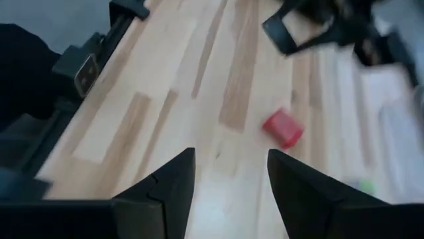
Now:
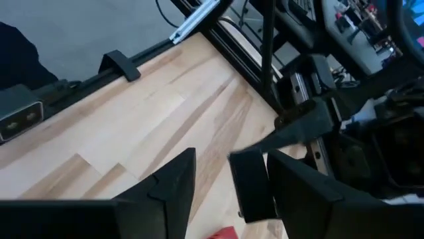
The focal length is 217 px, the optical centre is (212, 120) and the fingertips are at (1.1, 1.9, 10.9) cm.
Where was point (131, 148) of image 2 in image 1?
[174, 75]
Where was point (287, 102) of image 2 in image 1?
out of view
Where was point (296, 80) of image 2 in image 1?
out of view
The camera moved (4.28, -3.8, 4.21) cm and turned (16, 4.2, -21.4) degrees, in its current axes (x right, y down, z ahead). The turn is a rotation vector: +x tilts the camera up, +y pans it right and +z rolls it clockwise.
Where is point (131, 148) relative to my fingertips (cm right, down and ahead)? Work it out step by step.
In image 1: (174, 75)
Lens distortion: small
With the camera's turn undone = (174, 75) rotated by (-16, -4.2, 21.4) degrees = (167, 121)
Shift in x = 167 − 131 = 36 px
Pixels from centre = 167 − 212 = -45 px
Depth = (focal length × move right − pixels from centre × move ahead) / shift = (217 × 4.28 − (-45) × 4.21) / 36 = (928.76 − (-189.45)) / 36 = 1118.21 / 36 = 31.1 cm
Right of the camera = (x − centre x) × depth / focal length = (131 − 212) × 31.1 / 217 = -11.6 cm
Down from the camera = (y − centre y) × depth / focal length = (148 − 120) × 31.1 / 217 = 4.0 cm
Offset = (right, down, depth) − fingertips = (-11.6, 4.0, 31.1) − (1.1, 1.9, 10.9) = (-12.7, 2.1, 20.2) cm
Between the fingers? no
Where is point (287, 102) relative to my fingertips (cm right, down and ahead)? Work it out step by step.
In image 1: out of view, so can't triangulate
Depth ≈ 20.6 cm
Right of the camera = (x − centre x) × depth / focal length = (287 − 212) × 20.6 / 217 = 7.1 cm
Down from the camera = (y − centre y) × depth / focal length = (102 − 120) × 20.6 / 217 = -1.7 cm
Offset = (right, down, depth) − fingertips = (7.1, -1.7, 20.6) − (1.1, 1.9, 10.9) = (6.0, -3.6, 9.7) cm
Between the fingers? no
